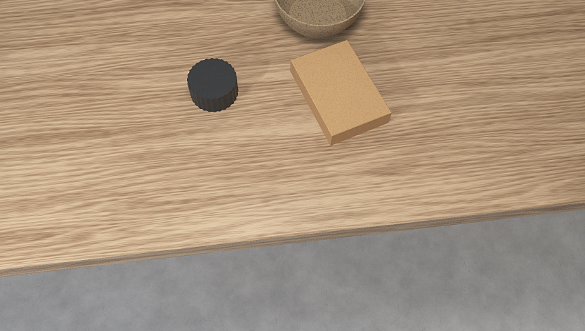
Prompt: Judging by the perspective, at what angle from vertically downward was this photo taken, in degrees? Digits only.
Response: 26

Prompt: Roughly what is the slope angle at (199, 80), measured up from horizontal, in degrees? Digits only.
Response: 0

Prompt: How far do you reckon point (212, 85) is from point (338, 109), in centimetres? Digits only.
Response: 14.7

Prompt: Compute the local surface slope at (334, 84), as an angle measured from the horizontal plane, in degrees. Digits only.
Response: 0

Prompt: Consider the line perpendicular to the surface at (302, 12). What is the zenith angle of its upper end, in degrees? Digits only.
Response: 0

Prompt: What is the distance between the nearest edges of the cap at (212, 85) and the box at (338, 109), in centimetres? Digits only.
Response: 6.7

